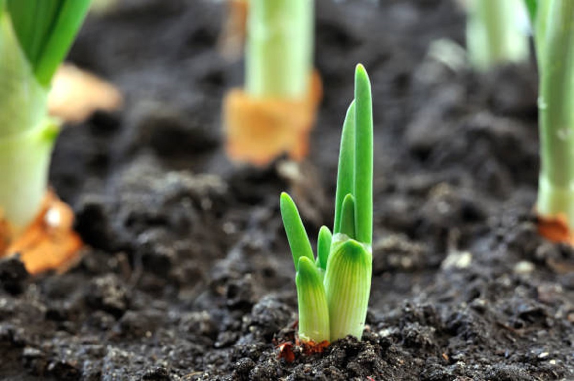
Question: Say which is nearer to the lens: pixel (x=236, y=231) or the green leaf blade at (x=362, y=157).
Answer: The green leaf blade at (x=362, y=157)

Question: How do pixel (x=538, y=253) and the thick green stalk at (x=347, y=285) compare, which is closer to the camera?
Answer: The thick green stalk at (x=347, y=285)

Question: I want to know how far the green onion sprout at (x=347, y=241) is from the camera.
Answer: 14 in

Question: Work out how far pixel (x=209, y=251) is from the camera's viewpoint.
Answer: 19 in

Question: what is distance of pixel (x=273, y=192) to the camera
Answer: 21 in

